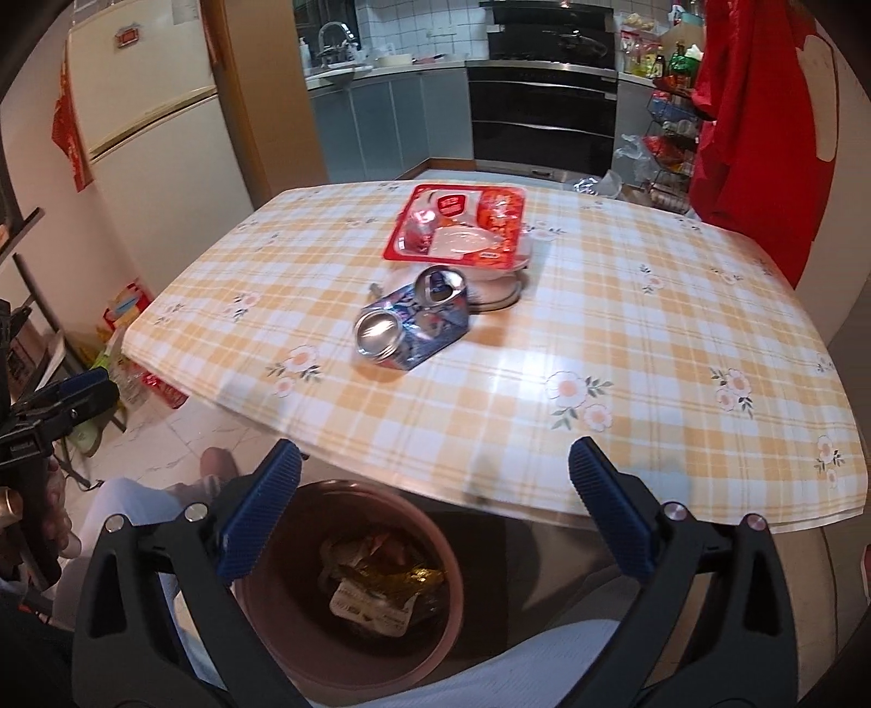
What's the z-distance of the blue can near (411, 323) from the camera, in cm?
Looks like 33 cm.
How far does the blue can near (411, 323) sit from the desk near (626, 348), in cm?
22 cm
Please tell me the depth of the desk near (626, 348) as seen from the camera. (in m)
It's roughly 0.30 m from the lens.
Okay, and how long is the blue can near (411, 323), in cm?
Around 12 cm long.
